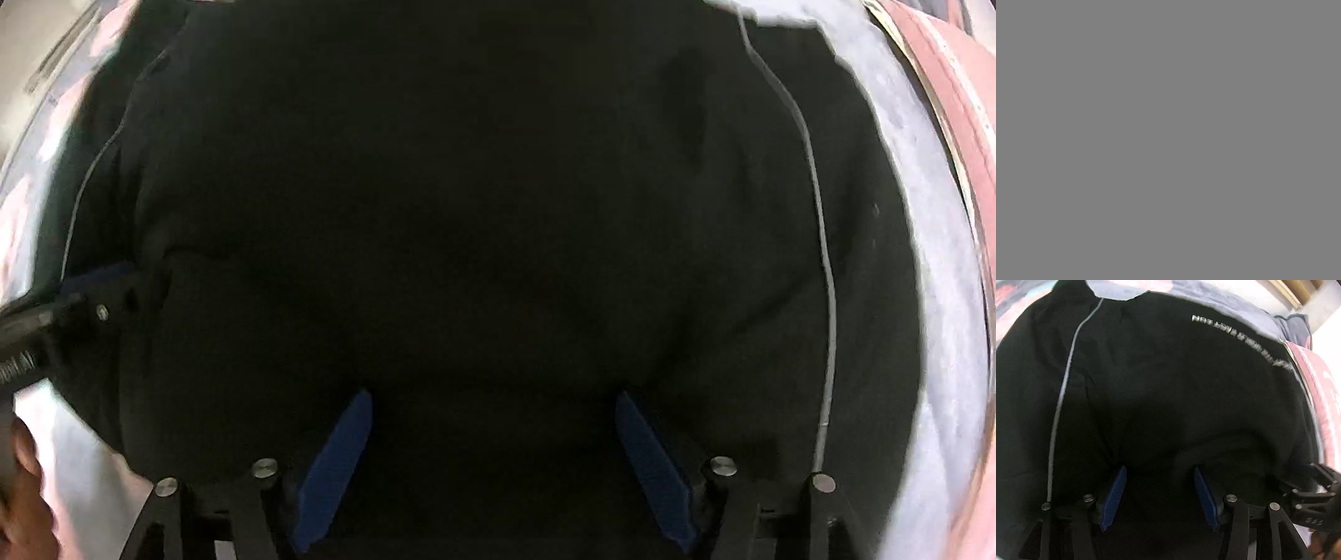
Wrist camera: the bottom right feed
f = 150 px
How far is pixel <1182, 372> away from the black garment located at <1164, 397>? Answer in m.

approx 0.031 m

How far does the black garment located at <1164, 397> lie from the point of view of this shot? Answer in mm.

It's about 128 mm away.

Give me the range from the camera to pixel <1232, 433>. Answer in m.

I'd estimate 0.128 m.

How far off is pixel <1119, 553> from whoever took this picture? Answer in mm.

Estimated at 82 mm.

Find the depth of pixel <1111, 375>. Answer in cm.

The depth is 12.9 cm.

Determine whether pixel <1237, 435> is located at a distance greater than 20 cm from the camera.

Nope.

